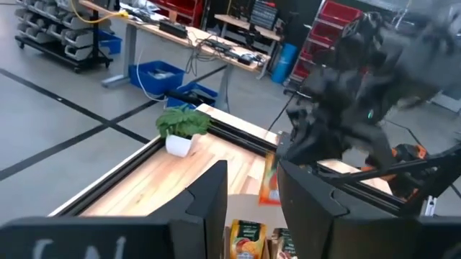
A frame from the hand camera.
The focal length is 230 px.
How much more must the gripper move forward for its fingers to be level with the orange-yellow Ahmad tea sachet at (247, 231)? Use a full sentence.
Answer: Looking down the gripper's axis, the fingertips are behind the orange-yellow Ahmad tea sachet at (247, 231) by 235 millimetres.
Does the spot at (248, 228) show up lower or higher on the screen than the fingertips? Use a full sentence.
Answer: The spot at (248, 228) is lower in the camera image.
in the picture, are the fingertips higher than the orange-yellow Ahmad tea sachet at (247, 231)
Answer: Yes.
